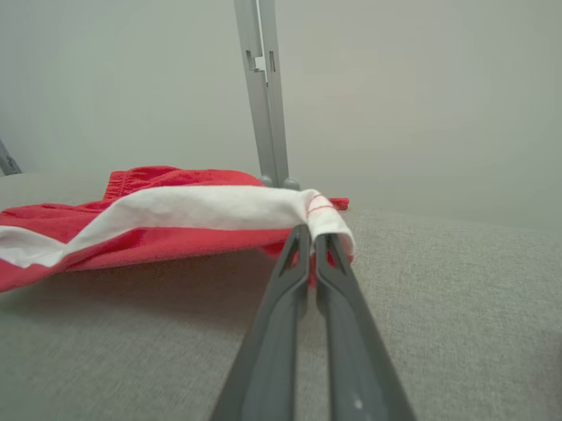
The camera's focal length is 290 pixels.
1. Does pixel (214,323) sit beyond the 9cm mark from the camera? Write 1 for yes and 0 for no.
1
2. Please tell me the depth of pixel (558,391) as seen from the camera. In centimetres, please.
13.9cm
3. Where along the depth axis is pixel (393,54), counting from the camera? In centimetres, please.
46.1cm
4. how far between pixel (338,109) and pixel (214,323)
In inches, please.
18.5in
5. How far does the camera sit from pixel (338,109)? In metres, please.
0.548m
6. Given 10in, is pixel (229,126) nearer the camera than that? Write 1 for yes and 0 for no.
0
